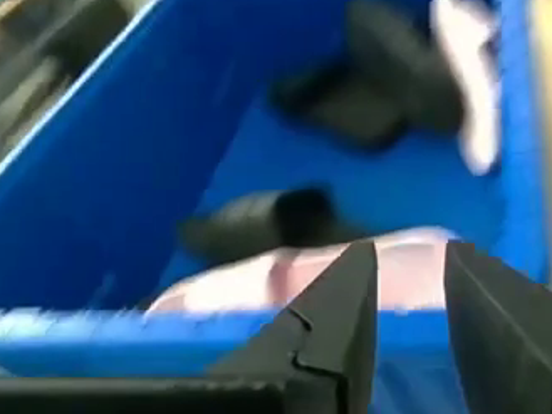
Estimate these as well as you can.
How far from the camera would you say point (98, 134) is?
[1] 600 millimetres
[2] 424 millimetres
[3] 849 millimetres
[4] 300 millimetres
[1] 600 millimetres
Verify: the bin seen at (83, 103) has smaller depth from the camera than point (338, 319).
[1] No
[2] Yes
[1] No
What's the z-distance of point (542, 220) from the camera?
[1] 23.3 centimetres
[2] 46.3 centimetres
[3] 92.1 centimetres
[1] 23.3 centimetres
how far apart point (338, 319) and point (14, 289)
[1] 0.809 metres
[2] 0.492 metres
[2] 0.492 metres
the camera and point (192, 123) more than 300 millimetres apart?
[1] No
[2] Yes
[2] Yes
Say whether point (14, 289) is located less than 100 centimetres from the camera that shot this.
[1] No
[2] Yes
[2] Yes
